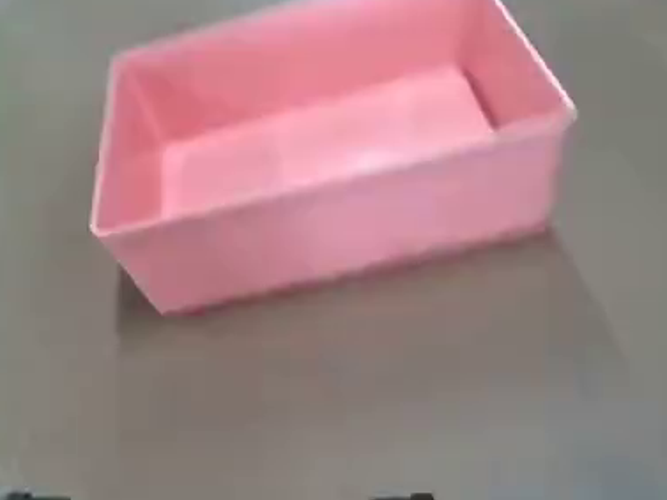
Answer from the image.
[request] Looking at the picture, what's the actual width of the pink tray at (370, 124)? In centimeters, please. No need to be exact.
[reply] 32 cm or so.
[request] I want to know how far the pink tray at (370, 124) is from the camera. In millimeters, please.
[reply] Estimated at 624 mm.
